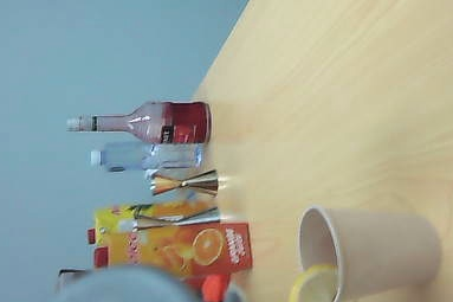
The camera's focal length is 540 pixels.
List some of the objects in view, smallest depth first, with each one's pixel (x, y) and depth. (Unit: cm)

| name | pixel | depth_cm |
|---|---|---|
| orange juice carton | [185, 251] | 83.7 |
| metal jigger | [212, 214] | 106.4 |
| metal jigger | [207, 182] | 107.2 |
| orange juice carton | [117, 218] | 107.7 |
| clear plastic bottle | [154, 122] | 108.8 |
| clear plastic bottle | [120, 156] | 116.7 |

